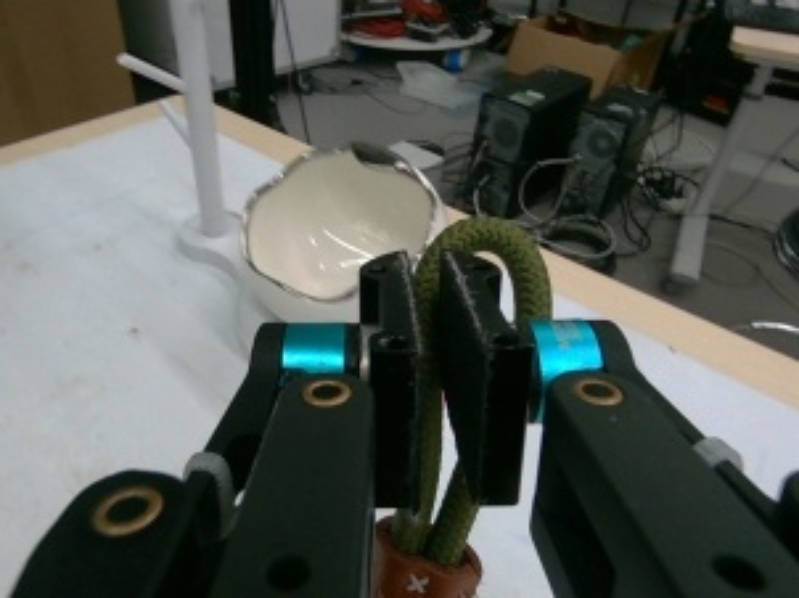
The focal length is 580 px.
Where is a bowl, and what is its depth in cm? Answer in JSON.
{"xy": [347, 207], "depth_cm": 39.8}
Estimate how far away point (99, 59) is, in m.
1.91
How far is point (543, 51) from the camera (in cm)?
243.1
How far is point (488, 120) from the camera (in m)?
1.66
